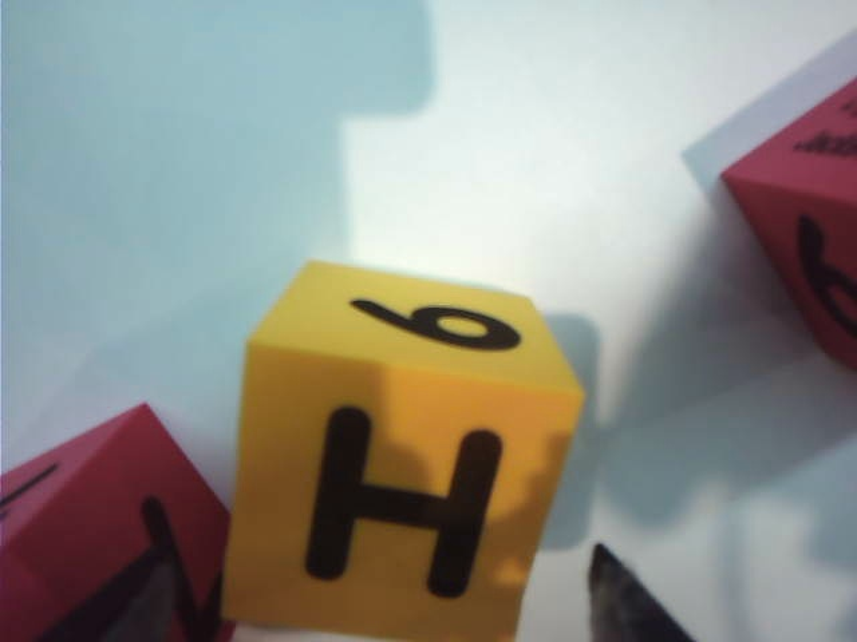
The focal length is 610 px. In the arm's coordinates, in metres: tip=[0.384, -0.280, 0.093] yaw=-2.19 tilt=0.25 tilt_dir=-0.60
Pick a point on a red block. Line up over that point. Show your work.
Red block: pixel (793, 186)
Going straight down, the gripper lands at: (382, 555)
Offset right in the picture ≈ 0.067 m
Offset up in the picture ≈ 0.059 m
Picture right, in the arm's axes = (cos(yaw), sin(yaw)) = (cos(-2.19), sin(-2.19)) = (-0.580, -0.814)
Picture up, in the arm's axes = (-sin(yaw), cos(yaw)) = (0.814, -0.580)
Move = offset right × picture right + offset up × picture up = 0.067 × (-0.580, -0.814) + 0.059 × (0.814, -0.580) = (0.009, -0.089) m
Target = tip + move = (0.384, -0.280) + (0.009, -0.089) = (0.393, -0.369) m
Distance to move = √(0.009² + (-0.089)²) = 0.089 m
Lined up to begin with (within 0.02 m)? 0.089 ≥ 0.02, so no
